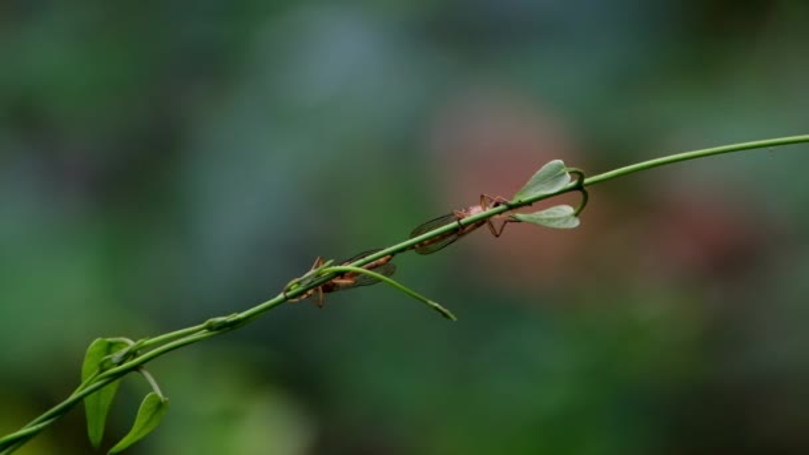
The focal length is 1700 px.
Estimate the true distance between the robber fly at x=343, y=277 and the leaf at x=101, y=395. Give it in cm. 4.0
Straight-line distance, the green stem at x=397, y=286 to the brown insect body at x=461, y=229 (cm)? 1.3
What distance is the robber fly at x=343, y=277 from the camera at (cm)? 25.4
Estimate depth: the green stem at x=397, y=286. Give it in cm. 24.2
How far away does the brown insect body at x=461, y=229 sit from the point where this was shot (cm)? 24.6
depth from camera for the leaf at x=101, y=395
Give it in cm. 25.1
